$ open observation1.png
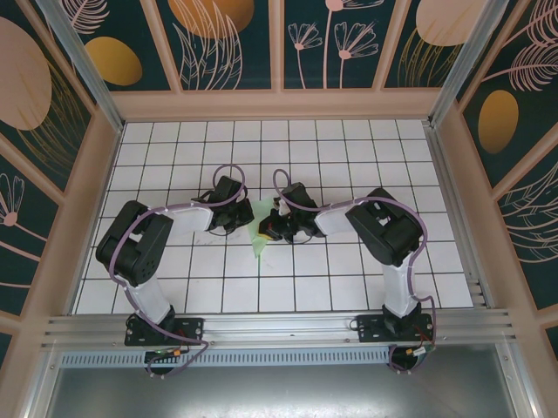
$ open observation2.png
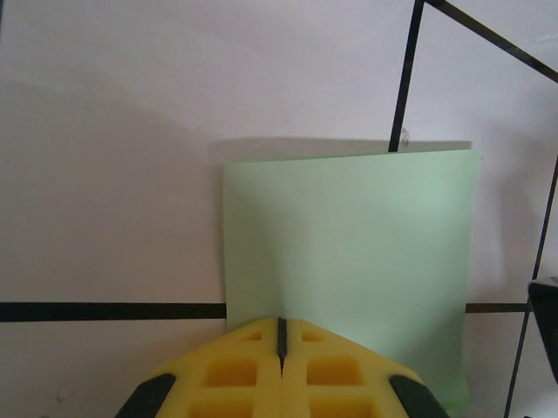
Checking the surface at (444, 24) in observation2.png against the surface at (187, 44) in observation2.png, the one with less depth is the surface at (187, 44) in observation2.png.
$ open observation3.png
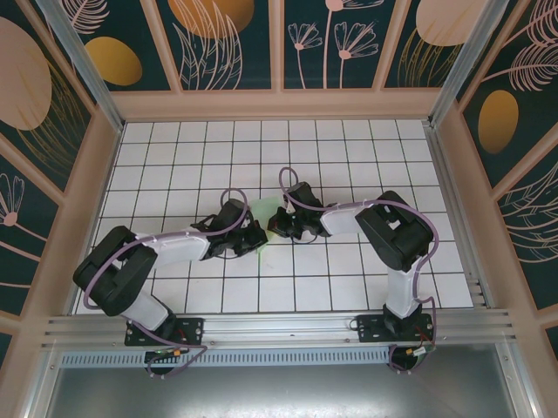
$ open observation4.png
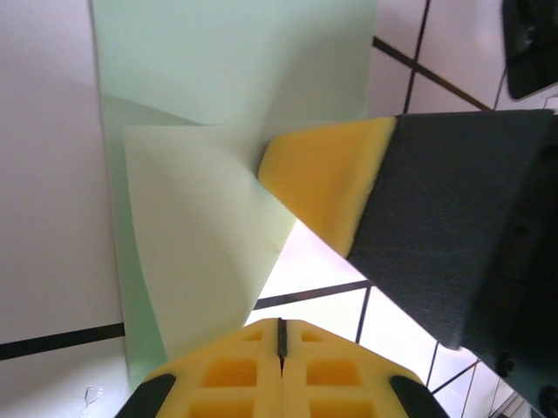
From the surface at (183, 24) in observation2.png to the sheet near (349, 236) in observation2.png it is 0.07 meters.
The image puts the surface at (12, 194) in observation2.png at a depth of 0.06 meters.
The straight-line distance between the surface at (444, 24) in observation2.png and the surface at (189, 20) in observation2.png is 0.08 meters.
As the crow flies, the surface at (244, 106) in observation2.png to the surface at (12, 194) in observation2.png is 0.05 meters.
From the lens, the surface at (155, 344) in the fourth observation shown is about 0.10 meters away.
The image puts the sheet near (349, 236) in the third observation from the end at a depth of 0.10 meters.
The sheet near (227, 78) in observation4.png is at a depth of 0.10 meters.
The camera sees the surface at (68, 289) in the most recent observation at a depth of 0.08 meters.
